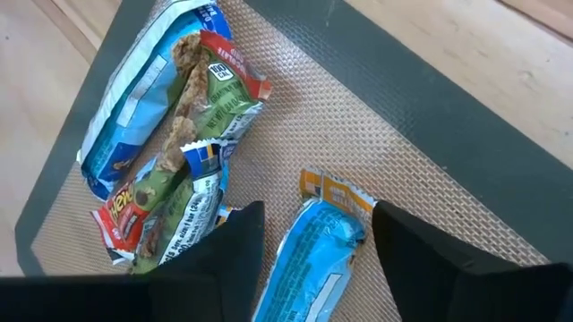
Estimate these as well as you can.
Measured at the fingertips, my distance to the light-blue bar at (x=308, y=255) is 0.6 in.
